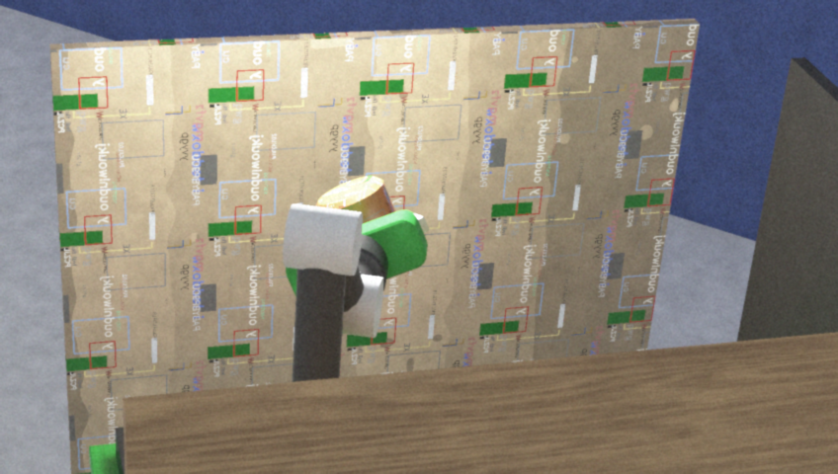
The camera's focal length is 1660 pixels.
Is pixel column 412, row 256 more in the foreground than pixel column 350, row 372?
Yep
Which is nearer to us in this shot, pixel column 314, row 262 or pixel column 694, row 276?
Pixel column 314, row 262
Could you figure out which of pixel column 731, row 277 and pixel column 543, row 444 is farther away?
Pixel column 731, row 277
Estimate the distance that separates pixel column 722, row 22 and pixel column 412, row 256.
8.2 feet
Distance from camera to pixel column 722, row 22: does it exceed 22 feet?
Nope
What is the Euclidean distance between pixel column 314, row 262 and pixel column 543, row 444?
1.0 feet
